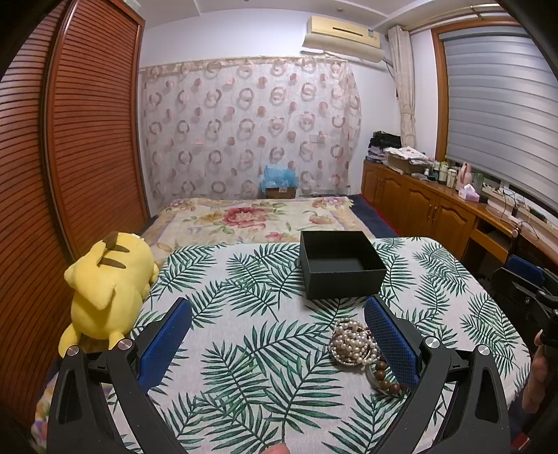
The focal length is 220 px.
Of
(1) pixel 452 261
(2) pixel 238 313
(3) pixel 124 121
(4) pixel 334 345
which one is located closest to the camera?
(4) pixel 334 345

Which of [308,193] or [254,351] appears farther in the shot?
[308,193]

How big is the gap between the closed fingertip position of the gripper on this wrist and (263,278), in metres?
0.25

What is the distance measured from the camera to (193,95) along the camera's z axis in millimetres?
1658

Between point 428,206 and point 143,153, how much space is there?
8.896 feet

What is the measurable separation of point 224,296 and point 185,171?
205.1 cm

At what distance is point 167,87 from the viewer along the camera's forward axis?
1550mm

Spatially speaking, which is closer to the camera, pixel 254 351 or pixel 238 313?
pixel 254 351

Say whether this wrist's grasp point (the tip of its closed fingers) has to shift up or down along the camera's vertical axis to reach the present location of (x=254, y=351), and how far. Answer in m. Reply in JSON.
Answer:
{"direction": "down", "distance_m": 0.112}

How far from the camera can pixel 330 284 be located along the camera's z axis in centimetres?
31.4

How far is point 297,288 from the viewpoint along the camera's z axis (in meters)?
0.35

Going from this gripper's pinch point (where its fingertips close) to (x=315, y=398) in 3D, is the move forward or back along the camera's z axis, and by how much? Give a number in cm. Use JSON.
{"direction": "forward", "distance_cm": 5.9}

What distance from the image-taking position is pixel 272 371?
223 millimetres

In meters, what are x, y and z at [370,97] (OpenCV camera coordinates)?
(1.018, -1.563, 1.861)

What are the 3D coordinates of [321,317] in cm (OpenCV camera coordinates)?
(6.4, 11.8, 30.0)

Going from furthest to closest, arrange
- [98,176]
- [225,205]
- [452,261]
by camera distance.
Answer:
[225,205], [98,176], [452,261]

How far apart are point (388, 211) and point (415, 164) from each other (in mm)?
556

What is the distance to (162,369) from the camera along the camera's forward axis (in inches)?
2.67

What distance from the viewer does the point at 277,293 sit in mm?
344

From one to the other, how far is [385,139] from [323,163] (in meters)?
0.75

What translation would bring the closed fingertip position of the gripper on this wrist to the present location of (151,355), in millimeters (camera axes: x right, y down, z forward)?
(-49, 10, -68)

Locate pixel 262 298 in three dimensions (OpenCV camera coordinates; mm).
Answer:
(-27, 97, 334)

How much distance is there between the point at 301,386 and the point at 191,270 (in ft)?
0.95

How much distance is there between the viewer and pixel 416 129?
5.602 feet

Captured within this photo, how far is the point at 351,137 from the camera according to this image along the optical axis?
205.9 cm

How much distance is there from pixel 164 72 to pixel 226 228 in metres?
1.87

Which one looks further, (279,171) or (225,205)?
(279,171)
